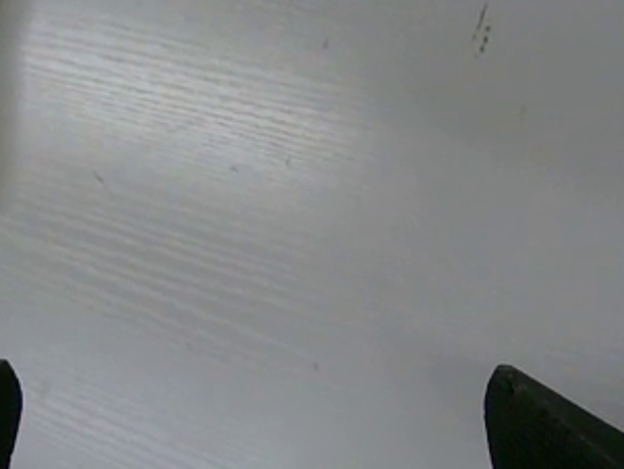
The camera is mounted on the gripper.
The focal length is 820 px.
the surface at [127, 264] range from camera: 13.1 inches
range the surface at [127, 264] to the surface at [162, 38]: 3.6 inches
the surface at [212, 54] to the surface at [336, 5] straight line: 2.0 inches
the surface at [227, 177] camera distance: 12.7 inches
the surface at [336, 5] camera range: 12.2 inches
